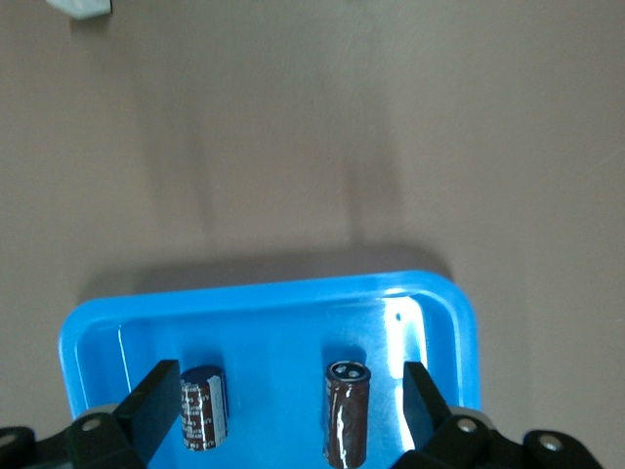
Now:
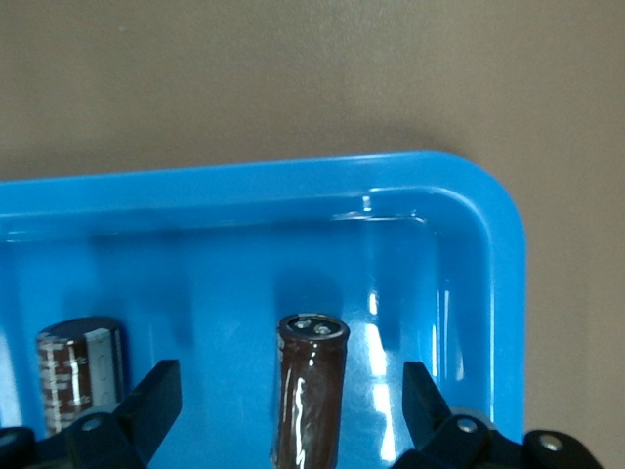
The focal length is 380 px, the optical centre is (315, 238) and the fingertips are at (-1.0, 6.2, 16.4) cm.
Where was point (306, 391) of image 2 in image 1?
[345, 413]
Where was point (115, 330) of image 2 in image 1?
[222, 376]
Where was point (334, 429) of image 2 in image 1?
[364, 435]
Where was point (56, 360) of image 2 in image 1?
[191, 397]
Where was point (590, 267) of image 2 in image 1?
[528, 325]
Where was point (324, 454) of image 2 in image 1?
[358, 451]
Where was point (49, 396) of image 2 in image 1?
[187, 418]
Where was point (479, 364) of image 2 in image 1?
[452, 395]
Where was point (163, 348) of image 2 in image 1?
[250, 384]
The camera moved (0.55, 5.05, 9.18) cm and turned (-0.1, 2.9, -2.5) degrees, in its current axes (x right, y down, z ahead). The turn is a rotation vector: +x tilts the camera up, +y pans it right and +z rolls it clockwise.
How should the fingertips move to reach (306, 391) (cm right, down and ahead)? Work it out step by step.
Same point in image 1: (345, 413)
Lens distortion: small
Without the rotation = (345, 413) rotated by (0.1, -2.9, 2.5) degrees = (318, 413)
Shift in y = 413 - 391 = 22 px
Pixels from centre = 413 - 238 = 175 px
Depth = (focal length * move down - pixels from centre * move ahead) / shift = (380 * 5.05 - 175 * 9.18) / 22 = (1919 - 1606.5) / 22 = 312.5 / 22 = 14.2 cm
Right of the camera = (x - centre x) * depth / focal length = (306 - 315) * 14.2 / 380 = -0.3 cm
Down from the camera = (y - centre y) * depth / focal length = (391 - 238) * 14.2 / 380 = 5.7 cm
From the fingertips = (right, down, depth) - fingertips = (-0.3, 5.7, 14.2) - (-1.0, 6.2, 16.4) = (0.7, -0.5, -2.2) cm
Would closing now pinch that exact spot? yes
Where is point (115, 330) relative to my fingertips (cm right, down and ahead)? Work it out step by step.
Same point in image 1: (222, 376)
Lens distortion: small
Without the rotation = (222, 376) rotated by (0.1, -2.9, 2.5) degrees = (195, 373)
Shift in x = 195 - 115 = 80 px
Pixels from centre = 195 - 315 = -120 px
Depth = (focal length * move right - pixels from centre * move ahead) / shift = (380 * 0.55 - (-120) * 9.18) / 80 = (209 - (-1101.6)) / 80 = 1310.6 / 80 = 16.4 cm
Right of the camera = (x - centre x) * depth / focal length = (115 - 315) * 16.4 / 380 = -8.6 cm
Down from the camera = (y - centre y) * depth / focal length = (330 - 238) * 16.4 / 380 = 4.0 cm
From the fingertips = (right, down, depth) - fingertips = (-8.6, 4.0, 16.4) - (-1.0, 6.2, 16.4) = (-7.6, -2.2, 0.0) cm
Would closing now pinch that exact spot? no
